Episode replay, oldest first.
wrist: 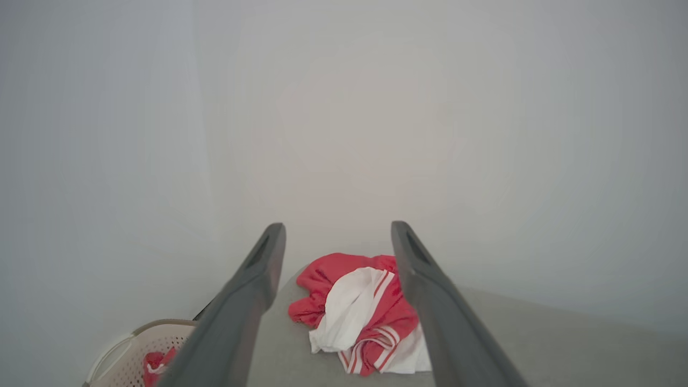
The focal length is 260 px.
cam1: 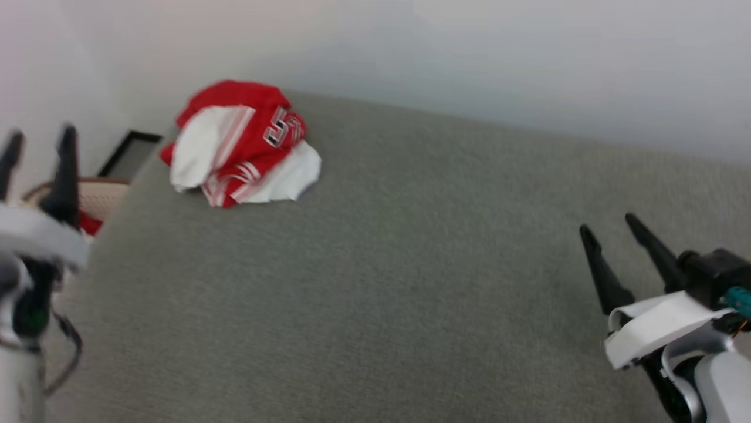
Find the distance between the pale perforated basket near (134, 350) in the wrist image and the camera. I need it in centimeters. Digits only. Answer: 53.9
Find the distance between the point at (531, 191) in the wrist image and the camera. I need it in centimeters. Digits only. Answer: 51.9
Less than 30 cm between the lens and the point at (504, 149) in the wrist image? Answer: No.
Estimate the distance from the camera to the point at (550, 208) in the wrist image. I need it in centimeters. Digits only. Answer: 52.2
